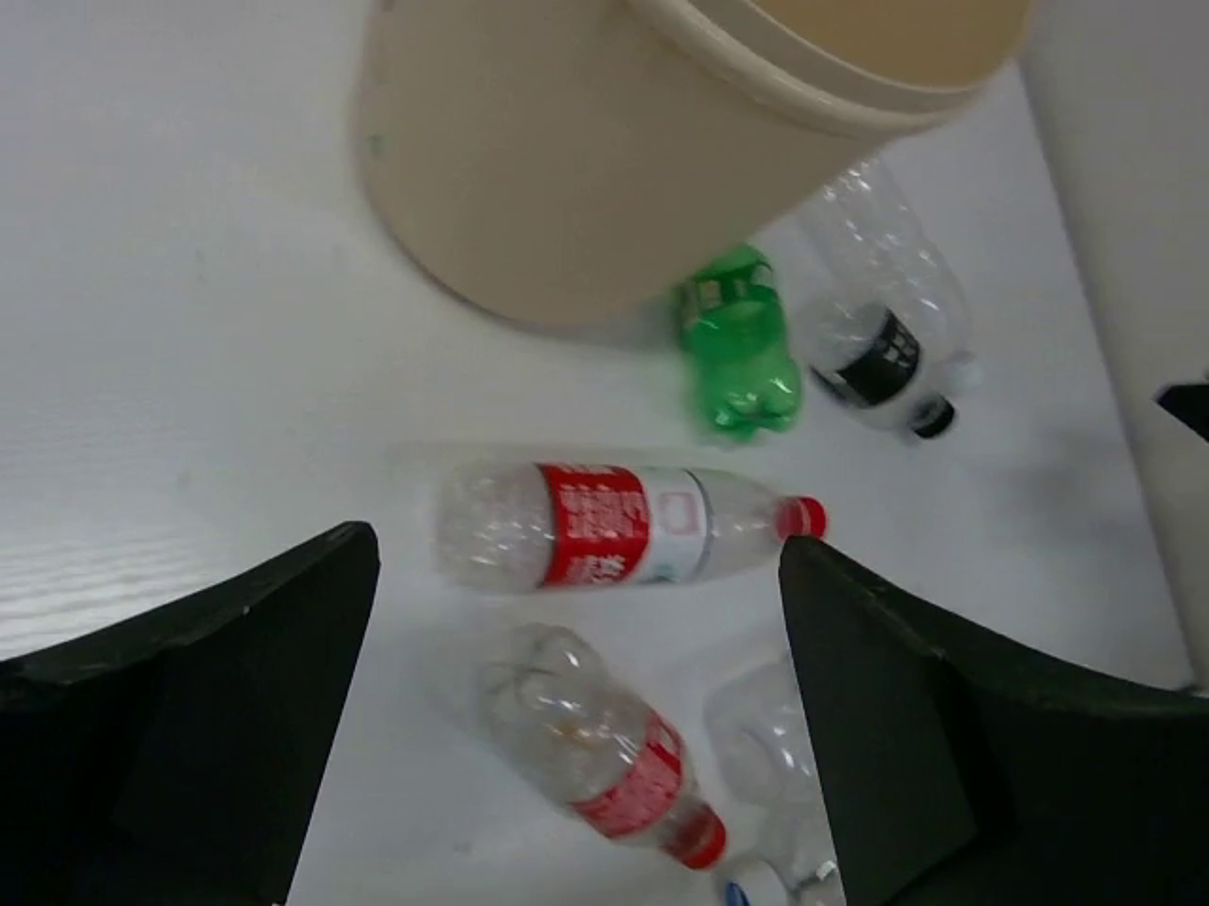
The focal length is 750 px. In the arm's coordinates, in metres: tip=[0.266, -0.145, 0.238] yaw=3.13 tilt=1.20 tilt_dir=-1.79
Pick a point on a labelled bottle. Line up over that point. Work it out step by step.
Labelled bottle: at (526, 527)
Going straight down, the gripper lands at: (353, 607)
Offset right in the image ≈ 0.064 m
Offset up in the image ≈ 0.036 m
Image right, in the arm's axes = (cos(yaw), sin(yaw)) = (cos(3.13), sin(3.13)) = (-1.000, 0.012)
Image up, in the arm's axes = (-sin(yaw), cos(yaw)) = (-0.012, -1.000)
Move = offset right × image right + offset up × image up = 0.064 × (-1.000, 0.012) + 0.036 × (-0.012, -1.000) = (-0.064, -0.035) m
New position = tip + move = (0.266, -0.145) + (-0.064, -0.035) = (0.202, -0.180) m
Length of the move = √((-0.064)² + (-0.035)²) = 0.073 m
Already lined up (within 0.02 m)? 0.073 ≥ 0.02, so no
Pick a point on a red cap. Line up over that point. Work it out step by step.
Red cap: at (800, 518)
Going straight down, the gripper lands at: (353, 607)
Offset right in the image ≈ 0.237 m
Offset up in the image ≈ 0.059 m
Image right, in the arm's axes = (cos(yaw), sin(yaw)) = (cos(3.13), sin(3.13)) = (-1.000, 0.012)
Image up, in the arm's axes = (-sin(yaw), cos(yaw)) = (-0.012, -1.000)
Move = offset right × image right + offset up × image up = 0.237 × (-1.000, 0.012) + 0.059 × (-0.012, -1.000) = (-0.238, -0.056) m
New position = tip + move = (0.266, -0.145) + (-0.238, -0.056) = (0.028, -0.201) m
Length of the move = √((-0.238)² + (-0.056)²) = 0.244 m
Already lined up (within 0.02 m)? 0.244 ≥ 0.02, so no
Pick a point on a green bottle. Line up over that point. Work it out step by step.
Green bottle: at (728, 306)
Going straight down, the gripper lands at: (353, 607)
Offset right in the image ≈ 0.186 m
Offset up in the image ≈ 0.178 m
Image right, in the arm's axes = (cos(yaw), sin(yaw)) = (cos(3.13), sin(3.13)) = (-1.000, 0.012)
Image up, in the arm's axes = (-sin(yaw), cos(yaw)) = (-0.012, -1.000)
Move = offset right × image right + offset up × image up = 0.186 × (-1.000, 0.012) + 0.178 × (-0.012, -1.000) = (-0.188, -0.176) m
New position = tip + move = (0.266, -0.145) + (-0.188, -0.176) = (0.078, -0.321) m
Length of the move = √((-0.188)² + (-0.176)²) = 0.258 m
Already lined up (within 0.02 m)? 0.258 ≥ 0.02, so no
